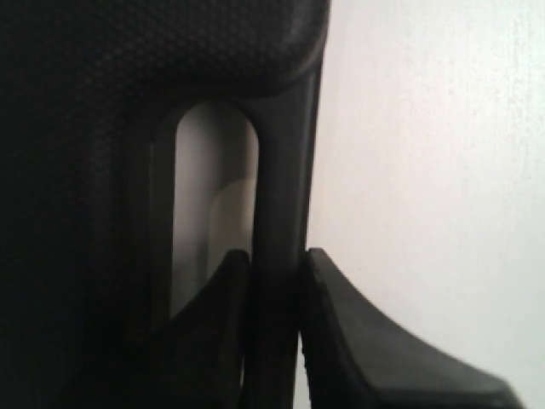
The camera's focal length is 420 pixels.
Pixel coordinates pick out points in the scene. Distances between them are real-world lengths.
<question>The spot at [377, 16] from the spot at [50, 314], distance?</question>
<answer>11.8 cm</answer>
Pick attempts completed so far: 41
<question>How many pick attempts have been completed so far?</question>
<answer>41 pick attempts have been completed so far.</answer>
<question>What's the z-distance of the spot at [377, 16] from the camera?</question>
<answer>The spot at [377, 16] sits about 12.8 cm away.</answer>
<question>how far is it the point @ [281, 170] to the spot at [256, 113]</question>
<answer>I'd say 1.4 cm.</answer>
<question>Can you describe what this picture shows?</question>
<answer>A close-up of a dark, textured object with a long rounded slot along its edge, with two black gripper fingers at that edge and a pale surface behind.</answer>
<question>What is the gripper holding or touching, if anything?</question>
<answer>It appears to be gripping the black strip beside the slot in the dark object.</answer>
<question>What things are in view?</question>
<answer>A dark slotted object, gripper fingers, a pale surface</answer>
